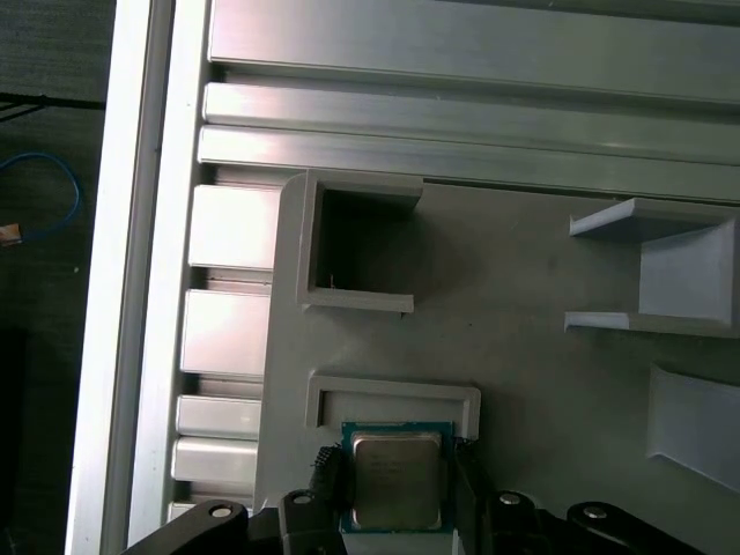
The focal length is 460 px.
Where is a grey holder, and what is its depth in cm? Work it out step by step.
Pixel: (687, 242)
Edge pixels: (651, 331), (659, 201)
Span in pixels = √((659 − 651)² + (331 − 201)²) = 130 px
Physical span ≈ 3.8 cm
Depth = focal length × physical span / span in pixels = 460 × 3.8 / 130 = 13.4 cm
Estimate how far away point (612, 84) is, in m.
0.178
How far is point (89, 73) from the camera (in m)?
1.051
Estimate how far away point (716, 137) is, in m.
0.179
